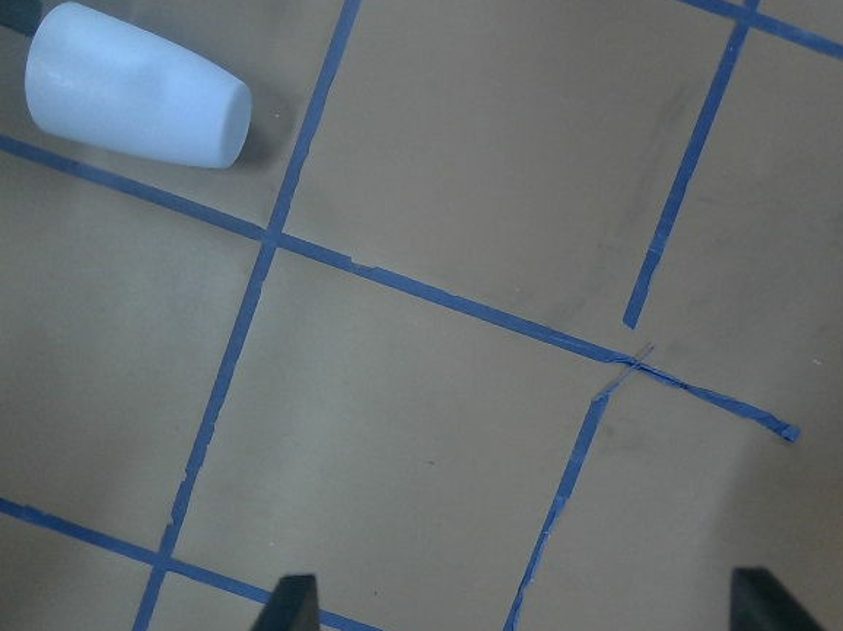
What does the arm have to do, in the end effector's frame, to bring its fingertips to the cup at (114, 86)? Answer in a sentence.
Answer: Shift 21.4 cm to the left, 18.2 cm up and 23.9 cm forward.
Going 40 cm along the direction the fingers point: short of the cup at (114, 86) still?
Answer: no
